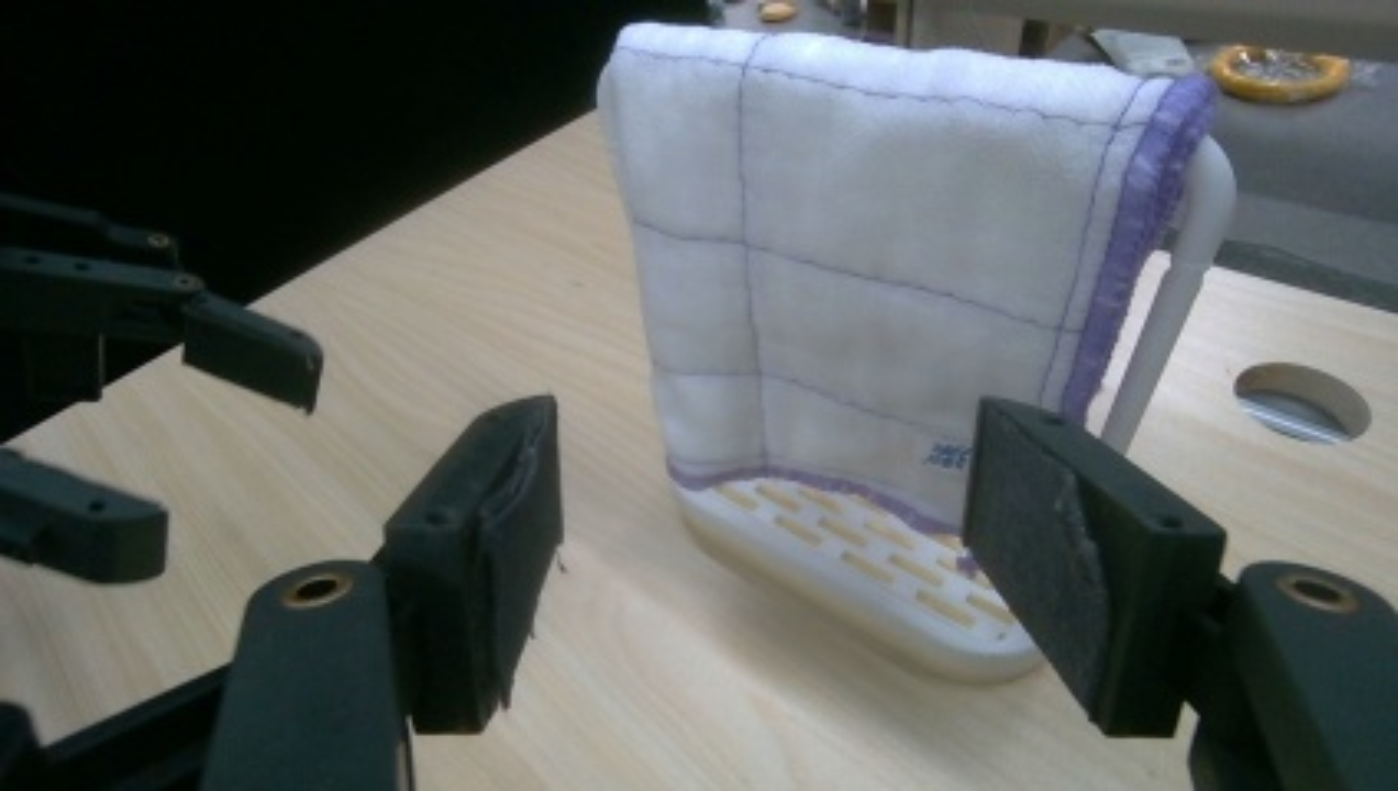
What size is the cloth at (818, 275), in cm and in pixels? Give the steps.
True span ≈ 12.5 cm
Endpoints: (637, 255), (1125, 310)
Apparent span = √((1125 − 637)² + (310 − 255)²) = 491 px
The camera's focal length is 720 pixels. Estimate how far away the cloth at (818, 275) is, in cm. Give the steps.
Distance = focal length × true span / apparent span = 720 × 12.5 / 491 = 18.3 cm
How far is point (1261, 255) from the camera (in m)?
1.276
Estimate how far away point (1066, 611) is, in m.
0.079
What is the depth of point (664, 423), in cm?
23.8
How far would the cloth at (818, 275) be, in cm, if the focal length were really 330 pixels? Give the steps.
Distance = focal length × true span / apparent span = 330 × 12.5 / 491 = 8.4 cm
